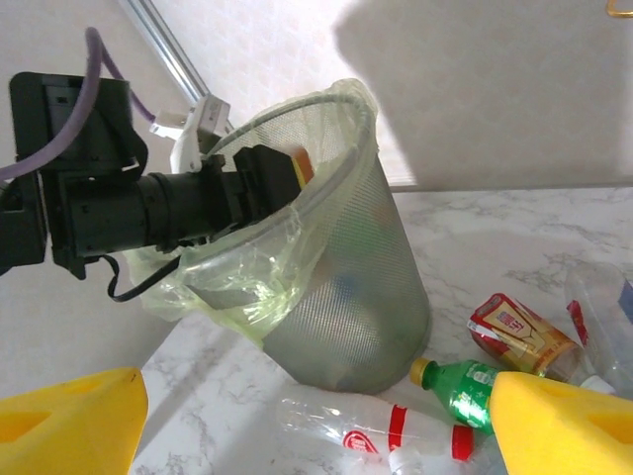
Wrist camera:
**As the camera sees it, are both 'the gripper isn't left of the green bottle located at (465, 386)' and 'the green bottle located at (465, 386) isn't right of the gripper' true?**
No.

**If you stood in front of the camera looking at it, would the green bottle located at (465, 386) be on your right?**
No.

